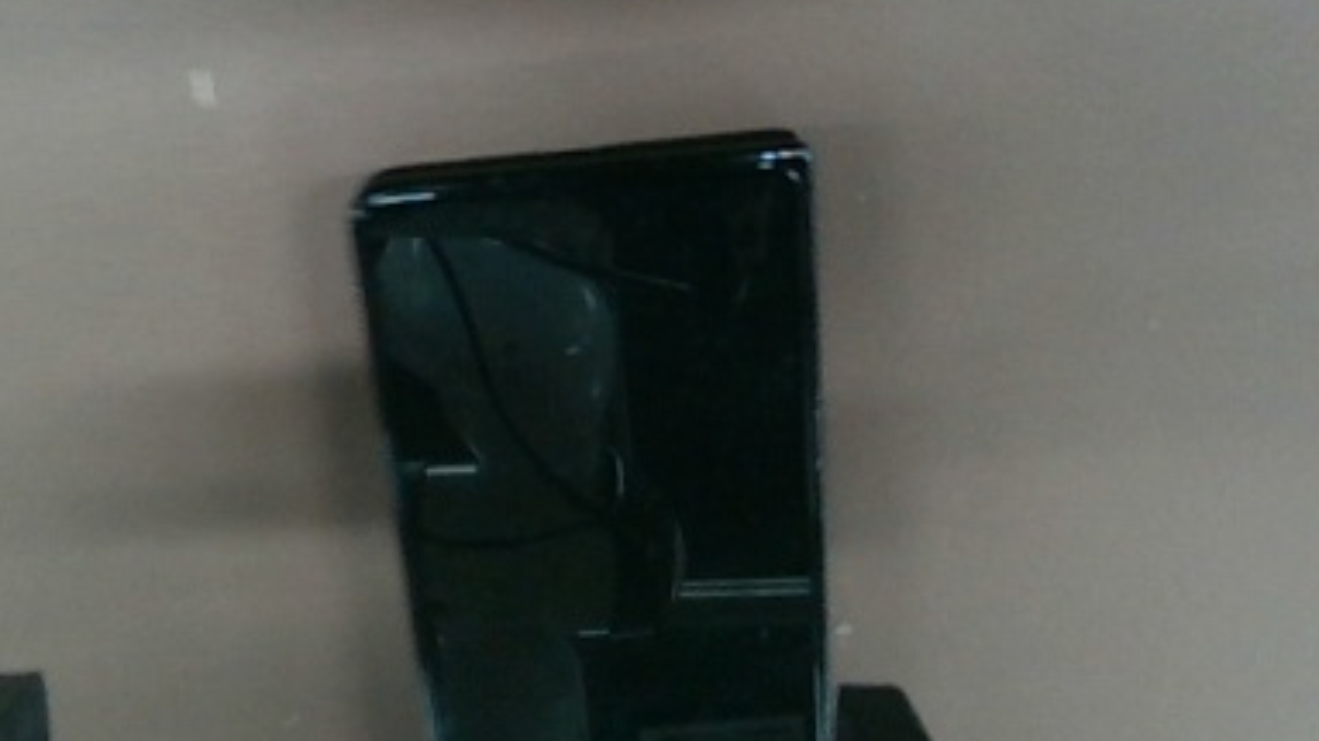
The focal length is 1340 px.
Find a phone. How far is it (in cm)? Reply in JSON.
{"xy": [590, 318], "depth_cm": 20.9}
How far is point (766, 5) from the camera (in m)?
0.206
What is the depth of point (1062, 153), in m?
0.214
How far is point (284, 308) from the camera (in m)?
0.220
